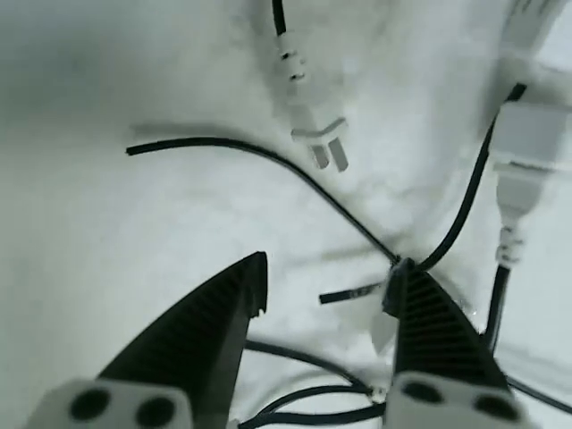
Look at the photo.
The camera sees pixel (17, 21) at a depth of 6 inches.
In the depth comparison of pixel (349, 353) and pixel (139, 155), the closer one is pixel (139, 155).
In this image, the depth of pixel (551, 294) is roughly 8 inches.
